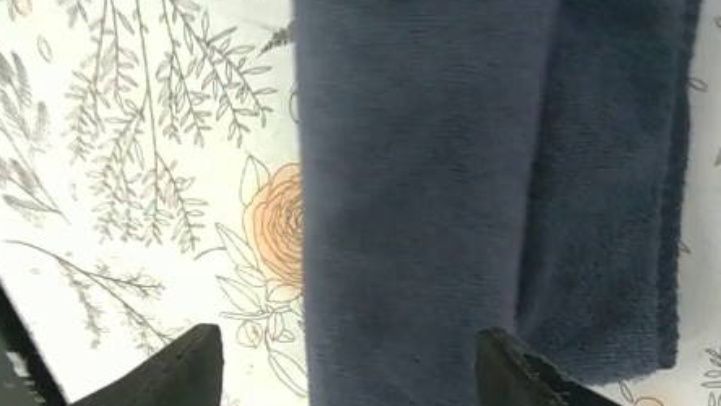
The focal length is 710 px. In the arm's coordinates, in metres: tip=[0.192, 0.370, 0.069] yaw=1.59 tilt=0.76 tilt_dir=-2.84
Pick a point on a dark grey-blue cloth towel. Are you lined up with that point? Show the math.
Dark grey-blue cloth towel: pixel (494, 109)
Where the gripper would land, going straight down: (366, 319)
Offset right in the image ≈ 0.028 m
Offset up in the image ≈ 0.048 m
Image right, in the arm's axes = (cos(yaw), sin(yaw)) = (cos(1.59), sin(1.59)) = (-0.019, 1.000)
Image up, in the arm's axes = (-sin(yaw), cos(yaw)) = (-1.000, -0.019)
Move = offset right × image right + offset up × image up = 0.028 × (-0.019, 1.000) + 0.048 × (-1.000, -0.019) = (-0.049, 0.027) m
Target = tip + move = (0.192, 0.370) + (-0.049, 0.027) = (0.143, 0.397) m
Distance to move = √((-0.049)² + 0.027²) = 0.056 m
Lined up (within 0.02 m)? 0.056 ≥ 0.02, so no
